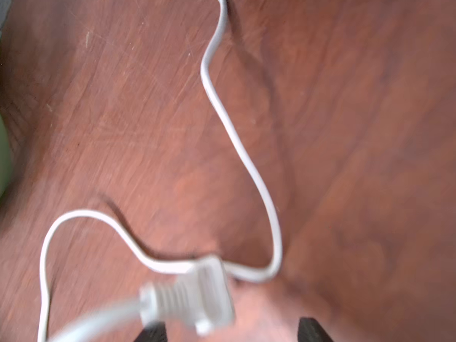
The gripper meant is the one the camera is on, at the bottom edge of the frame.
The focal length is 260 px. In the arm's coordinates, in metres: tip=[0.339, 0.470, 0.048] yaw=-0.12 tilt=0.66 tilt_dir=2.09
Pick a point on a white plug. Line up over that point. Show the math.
White plug: at (192, 298)
Where the gripper would land: (267, 307)
Gap right in the picture ~ -0.026 m
Gap up in the picture ~ 0.008 m
Picture right, in the arm's axes = (cos(yaw), sin(yaw)) = (cos(-0.12), sin(-0.12)) = (0.993, -0.120)
Picture up, in the arm's axes = (-sin(yaw), cos(yaw)) = (0.120, 0.993)
Move = gap right * picture right + gap up * picture up = -0.026 * (0.993, -0.120) + 0.008 * (0.120, 0.993) = (-0.025, 0.011) m
Goal = tip + move = (0.339, 0.470) + (-0.025, 0.011) = (0.314, 0.481) m
Distance to move = sqrt((-0.025)**2 + 0.011**2) = 0.027 m
Lined up to begin with (within 0.02 m)? 0.027 >= 0.02, so no
